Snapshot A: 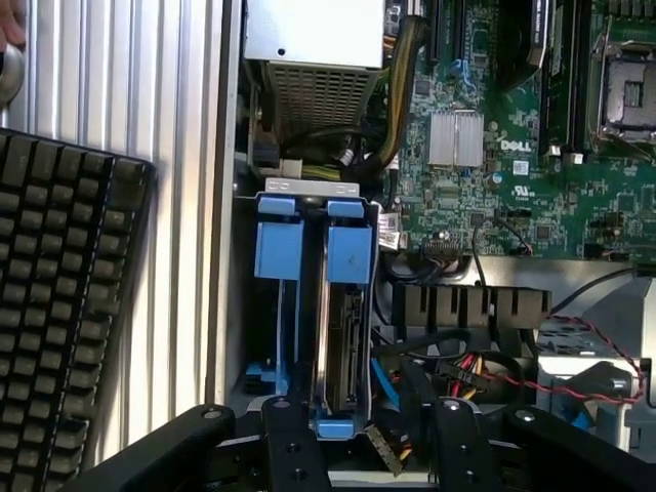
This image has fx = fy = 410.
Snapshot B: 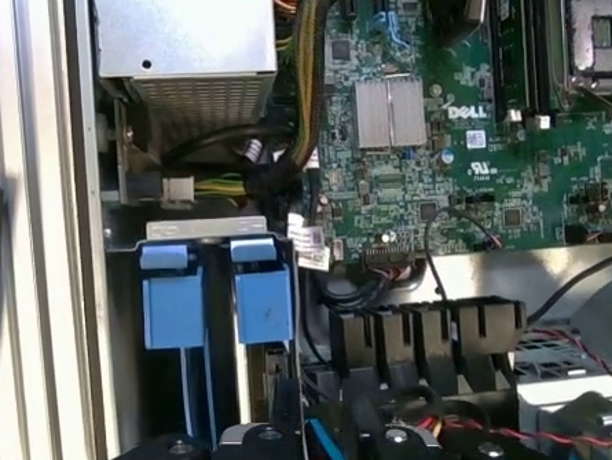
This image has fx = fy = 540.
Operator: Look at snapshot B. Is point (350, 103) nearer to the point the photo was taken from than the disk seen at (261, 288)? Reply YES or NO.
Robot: NO.
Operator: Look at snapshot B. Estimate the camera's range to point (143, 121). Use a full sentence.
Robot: Relative to the camera, point (143, 121) sits at a depth of 8.8 in.
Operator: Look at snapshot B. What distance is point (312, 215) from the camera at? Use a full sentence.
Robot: The distance between the lens and point (312, 215) is 11.6 in.
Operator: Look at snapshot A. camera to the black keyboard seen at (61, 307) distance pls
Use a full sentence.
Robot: The black keyboard seen at (61, 307) appears at a camera distance of 12.1 in.
